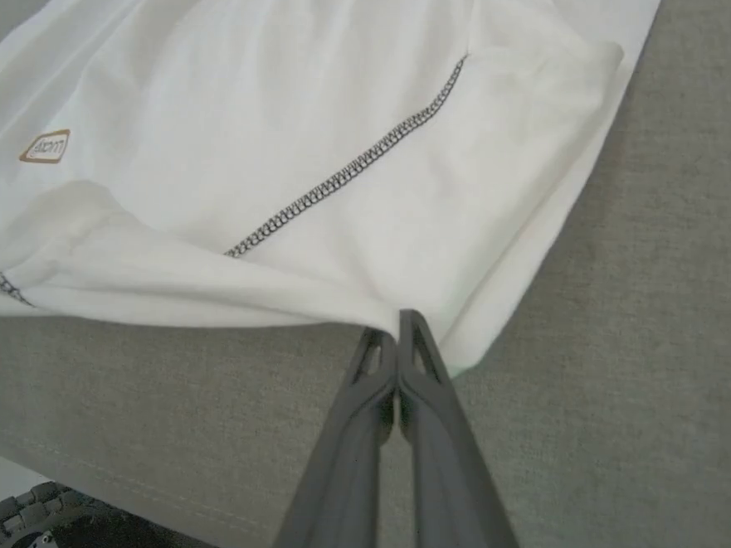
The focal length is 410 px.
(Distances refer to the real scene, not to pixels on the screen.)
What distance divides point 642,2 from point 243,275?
0.232 metres

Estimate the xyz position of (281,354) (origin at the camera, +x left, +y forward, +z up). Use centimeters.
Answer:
(3.7, 18.4, -3.6)

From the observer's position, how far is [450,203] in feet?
0.483

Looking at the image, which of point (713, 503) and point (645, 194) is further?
point (645, 194)

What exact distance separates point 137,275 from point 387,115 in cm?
12.0

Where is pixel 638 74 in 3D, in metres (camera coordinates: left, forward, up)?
(-0.125, 0.177, 0.092)

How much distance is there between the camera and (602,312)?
14.4cm

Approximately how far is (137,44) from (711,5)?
1.054ft

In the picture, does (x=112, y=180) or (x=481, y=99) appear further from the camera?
(x=112, y=180)

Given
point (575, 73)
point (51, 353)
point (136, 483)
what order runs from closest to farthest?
1. point (575, 73)
2. point (136, 483)
3. point (51, 353)

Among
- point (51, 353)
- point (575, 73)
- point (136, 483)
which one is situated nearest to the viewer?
point (575, 73)

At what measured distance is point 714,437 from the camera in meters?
0.121

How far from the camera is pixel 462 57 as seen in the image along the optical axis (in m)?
0.183

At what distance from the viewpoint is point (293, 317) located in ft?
0.467

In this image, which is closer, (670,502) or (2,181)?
(670,502)

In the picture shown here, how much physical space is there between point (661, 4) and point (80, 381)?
1.166 feet

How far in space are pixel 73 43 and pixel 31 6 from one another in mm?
206

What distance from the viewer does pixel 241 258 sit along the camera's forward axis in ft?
0.570

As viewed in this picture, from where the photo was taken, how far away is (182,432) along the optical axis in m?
0.193

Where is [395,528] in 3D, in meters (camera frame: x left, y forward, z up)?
(-0.011, 0.153, -0.096)

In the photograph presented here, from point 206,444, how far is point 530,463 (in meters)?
0.137

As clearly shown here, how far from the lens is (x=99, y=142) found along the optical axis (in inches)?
9.19

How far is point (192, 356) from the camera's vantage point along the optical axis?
0.202 m
